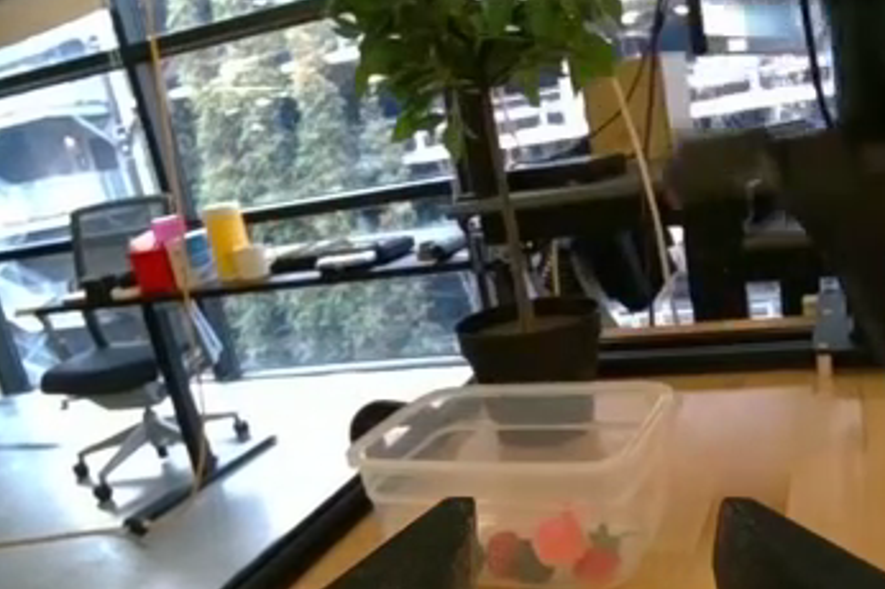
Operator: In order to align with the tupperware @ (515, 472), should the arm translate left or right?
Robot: left
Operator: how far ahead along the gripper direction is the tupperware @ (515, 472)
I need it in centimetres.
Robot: 28.7
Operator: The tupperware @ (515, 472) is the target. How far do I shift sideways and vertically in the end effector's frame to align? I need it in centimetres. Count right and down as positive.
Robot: [-1.7, 12.7]
